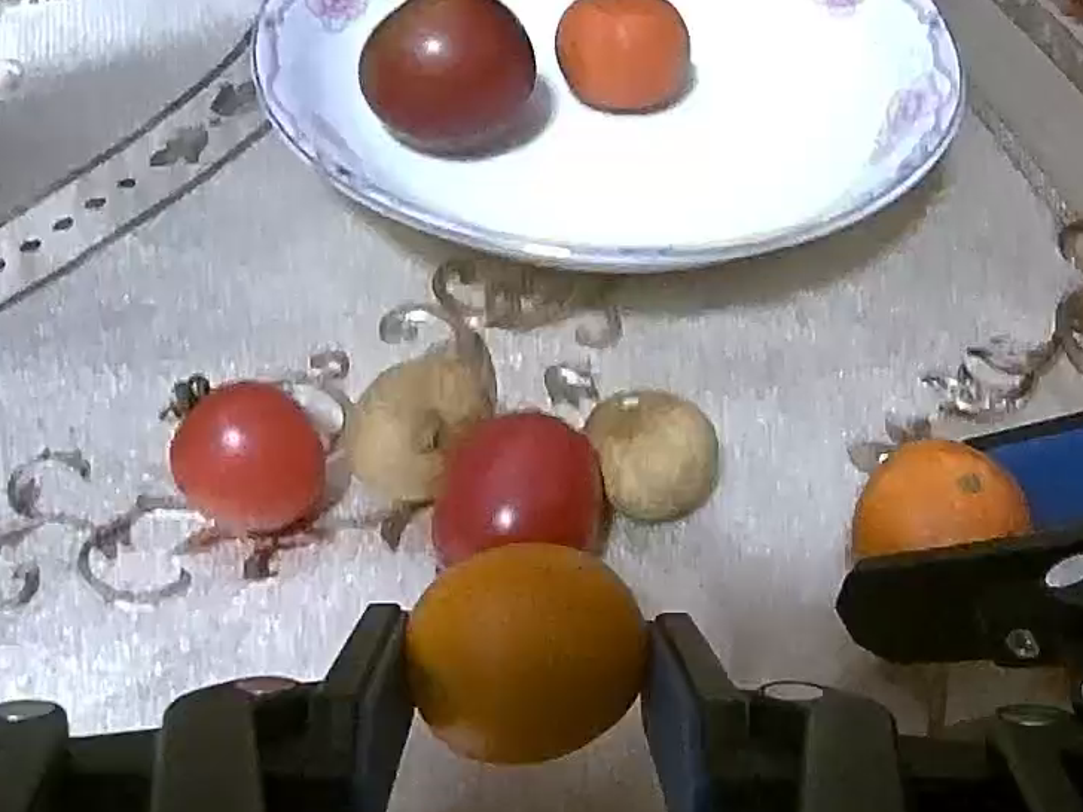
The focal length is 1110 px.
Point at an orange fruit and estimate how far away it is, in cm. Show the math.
Location: (522, 644)
Edge pixels: (485, 552), (565, 753)
Apparent span = √((565 - 485)² + (753 - 552)²) = 216 px
Actual span ≈ 2.8 cm
Depth = focal length · actual span / apparent span = 1110 · 2.8 / 216 = 14.4 cm
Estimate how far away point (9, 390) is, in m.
0.233
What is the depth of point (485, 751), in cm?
13.8
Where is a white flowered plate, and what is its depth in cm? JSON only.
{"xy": [829, 87], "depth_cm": 29.2}
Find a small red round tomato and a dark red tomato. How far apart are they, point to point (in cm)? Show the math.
Small red round tomato: pixel (250, 457), depth ≈ 20.0 cm
Dark red tomato: pixel (522, 476), depth ≈ 19.1 cm
Difference across the image ≈ 5.0 cm
Depth difference = 20.0 - 19.1 = 0.9 cm
Distance = √(difference across the image² + depth difference²) = √(5.0² + 0.9²) = 5.1 cm
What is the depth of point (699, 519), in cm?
21.8
